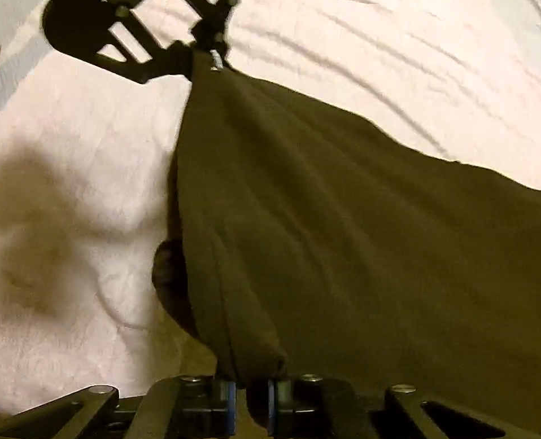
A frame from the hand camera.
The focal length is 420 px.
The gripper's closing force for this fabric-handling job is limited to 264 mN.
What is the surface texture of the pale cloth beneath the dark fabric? Wrinkled, with soft creases
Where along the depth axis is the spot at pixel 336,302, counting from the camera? ~31.0 cm
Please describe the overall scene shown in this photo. A dark olive-brown piece of fabric is spread over a pale, wrinkled cloth surface. A black gripper is visible at the bottom edge, and another black gripping device at the upper left meets a corner of the fabric. A soft shadow falls across the pale cloth on the left.
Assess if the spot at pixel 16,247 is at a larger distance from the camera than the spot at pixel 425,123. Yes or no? no
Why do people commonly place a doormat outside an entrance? A doormat allows people to wipe dirt and moisture from their shoes before entering.
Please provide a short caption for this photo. Robot grippers handling dark fabric
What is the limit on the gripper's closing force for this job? The closing force is limited to 264 mN.
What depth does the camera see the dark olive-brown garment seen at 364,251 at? ~33.4 cm
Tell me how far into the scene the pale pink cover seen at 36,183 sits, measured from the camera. ~33.0 cm
